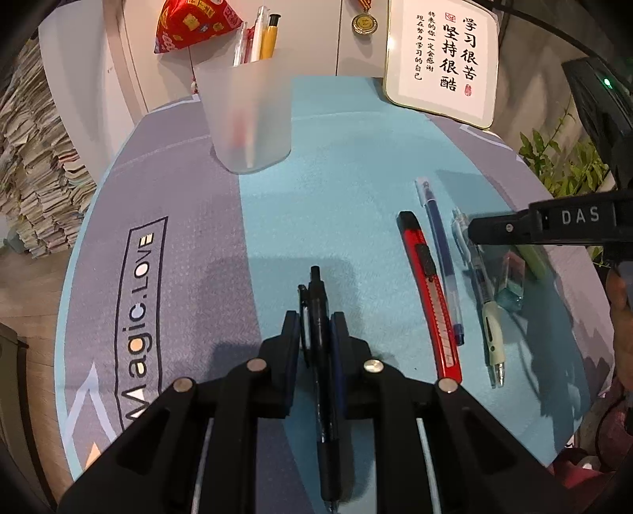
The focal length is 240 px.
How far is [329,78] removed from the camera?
1.116 ft

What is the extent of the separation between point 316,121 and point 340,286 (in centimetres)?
19.9

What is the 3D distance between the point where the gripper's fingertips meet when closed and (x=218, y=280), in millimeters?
64

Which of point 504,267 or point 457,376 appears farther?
point 504,267

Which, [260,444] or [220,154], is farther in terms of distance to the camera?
[220,154]

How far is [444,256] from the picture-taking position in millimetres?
153

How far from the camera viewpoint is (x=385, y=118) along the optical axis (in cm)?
26.0

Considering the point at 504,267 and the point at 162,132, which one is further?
the point at 162,132

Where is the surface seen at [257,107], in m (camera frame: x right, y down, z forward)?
(-0.044, -0.108, 0.146)

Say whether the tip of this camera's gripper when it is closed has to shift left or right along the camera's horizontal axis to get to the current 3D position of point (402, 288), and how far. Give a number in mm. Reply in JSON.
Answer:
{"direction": "right", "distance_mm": 52}

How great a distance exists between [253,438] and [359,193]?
0.566 feet

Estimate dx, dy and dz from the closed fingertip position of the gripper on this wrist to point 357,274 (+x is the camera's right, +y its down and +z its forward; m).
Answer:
(0.024, -0.025, 0.015)

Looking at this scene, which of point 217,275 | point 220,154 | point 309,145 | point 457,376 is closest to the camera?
point 457,376

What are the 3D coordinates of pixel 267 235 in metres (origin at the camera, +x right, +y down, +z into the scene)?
(-0.034, -0.015, 0.158)

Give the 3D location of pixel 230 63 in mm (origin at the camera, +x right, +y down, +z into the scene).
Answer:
(-72, -161, 142)

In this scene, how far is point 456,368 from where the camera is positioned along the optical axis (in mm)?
110

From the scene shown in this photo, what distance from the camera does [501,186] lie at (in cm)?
20.9

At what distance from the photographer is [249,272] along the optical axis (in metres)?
0.143

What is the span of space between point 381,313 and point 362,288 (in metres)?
0.019

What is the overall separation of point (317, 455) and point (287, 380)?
0.161ft

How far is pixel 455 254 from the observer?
156mm

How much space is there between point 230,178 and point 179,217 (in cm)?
5.4

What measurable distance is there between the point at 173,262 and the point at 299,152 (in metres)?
0.144

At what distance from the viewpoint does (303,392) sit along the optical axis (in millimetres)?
107

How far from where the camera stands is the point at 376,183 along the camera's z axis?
0.190m

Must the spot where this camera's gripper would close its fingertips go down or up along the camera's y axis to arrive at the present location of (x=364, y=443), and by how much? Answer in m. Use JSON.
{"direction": "down", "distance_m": 0.058}

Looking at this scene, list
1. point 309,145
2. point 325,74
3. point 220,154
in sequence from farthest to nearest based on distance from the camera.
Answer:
point 325,74 > point 309,145 > point 220,154
